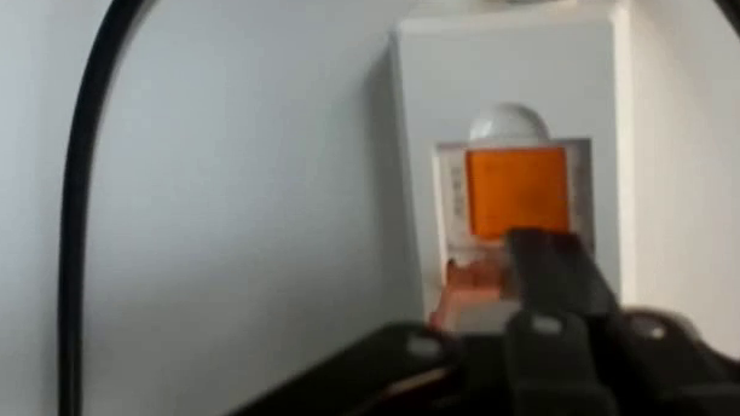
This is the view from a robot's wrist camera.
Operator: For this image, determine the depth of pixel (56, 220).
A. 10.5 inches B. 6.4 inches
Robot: A. 10.5 inches
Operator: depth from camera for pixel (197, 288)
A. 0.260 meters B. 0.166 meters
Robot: A. 0.260 meters
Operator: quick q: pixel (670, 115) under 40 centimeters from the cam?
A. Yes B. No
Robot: A. Yes
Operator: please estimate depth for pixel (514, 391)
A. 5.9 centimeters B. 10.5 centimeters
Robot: B. 10.5 centimeters
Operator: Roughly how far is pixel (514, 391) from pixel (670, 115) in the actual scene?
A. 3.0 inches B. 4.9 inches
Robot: B. 4.9 inches
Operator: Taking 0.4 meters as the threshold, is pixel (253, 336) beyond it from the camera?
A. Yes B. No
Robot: B. No
